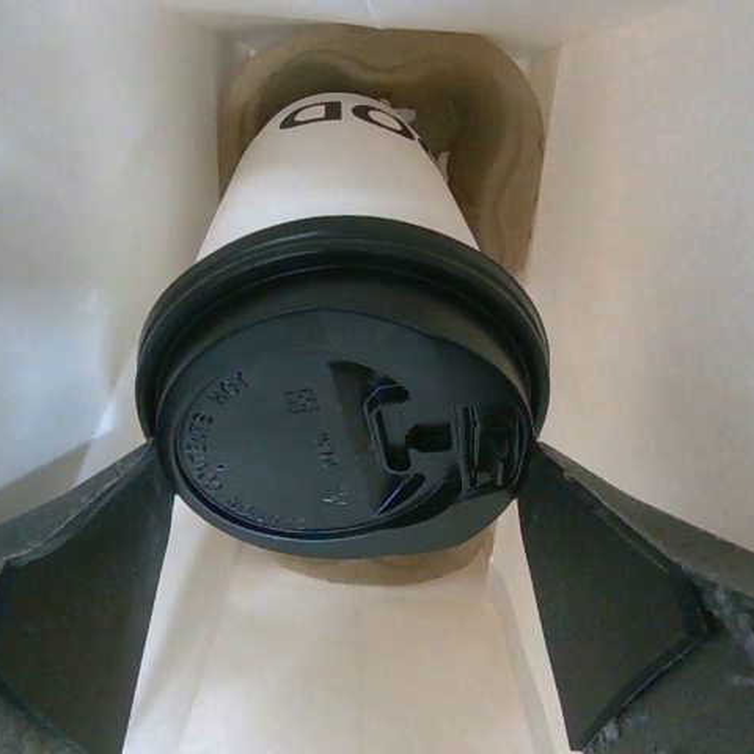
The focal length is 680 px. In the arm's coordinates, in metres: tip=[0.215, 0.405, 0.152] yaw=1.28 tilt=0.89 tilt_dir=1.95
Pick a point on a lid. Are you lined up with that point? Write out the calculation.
Lid: at (343, 385)
Where the gripper would land if lowered straight down: (344, 455)
Gap right in the picture ≈ -0.011 m
Gap up in the picture ≈ 0.023 m
Picture right, in the arm's axes = (cos(yaw), sin(yaw)) = (cos(1.28), sin(1.28)) = (0.287, 0.958)
Picture up, in the arm's axes = (-sin(yaw), cos(yaw)) = (-0.958, 0.287)
Move = gap right * picture right + gap up * picture up = -0.011 * (0.287, 0.958) + 0.023 * (-0.958, 0.287) = (-0.025, -0.004) m
Target = tip + move = (0.215, 0.405) + (-0.025, -0.004) = (0.190, 0.401) m
Distance to move = sqrt((-0.025)^2 + (-0.004)^2) = 0.025 m
Lined up (within 0.02 m)? 0.025 >= 0.02, so no
